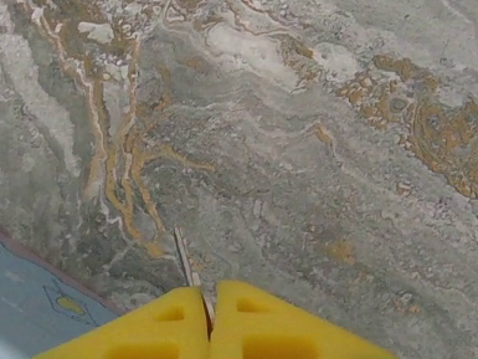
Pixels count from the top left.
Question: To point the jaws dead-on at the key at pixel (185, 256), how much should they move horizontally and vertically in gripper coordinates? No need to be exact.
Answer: Left: 1 cm; down: 4 cm

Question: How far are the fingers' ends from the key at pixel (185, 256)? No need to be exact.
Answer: About 7 cm

